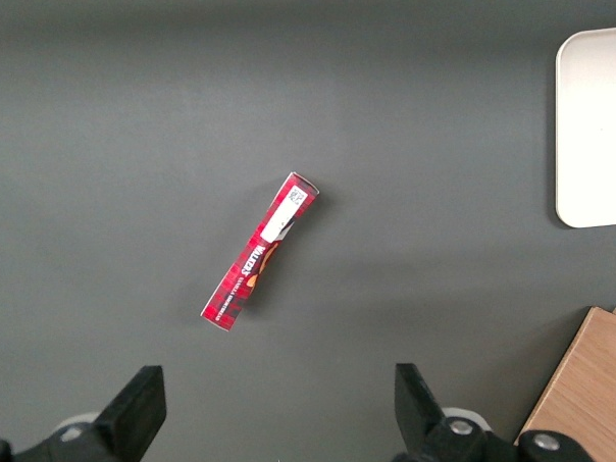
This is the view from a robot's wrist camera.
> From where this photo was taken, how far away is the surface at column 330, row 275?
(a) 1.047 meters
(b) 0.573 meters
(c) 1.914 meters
(b)
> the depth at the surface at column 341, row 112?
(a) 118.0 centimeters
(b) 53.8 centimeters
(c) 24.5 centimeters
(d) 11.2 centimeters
(b)
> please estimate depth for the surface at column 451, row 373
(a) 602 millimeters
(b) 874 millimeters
(a)
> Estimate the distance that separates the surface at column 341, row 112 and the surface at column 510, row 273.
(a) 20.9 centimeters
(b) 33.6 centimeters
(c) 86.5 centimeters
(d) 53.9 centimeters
(b)
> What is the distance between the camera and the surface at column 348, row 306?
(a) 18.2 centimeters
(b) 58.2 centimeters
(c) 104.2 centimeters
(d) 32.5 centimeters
(b)
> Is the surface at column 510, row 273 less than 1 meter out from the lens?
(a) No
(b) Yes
(b)
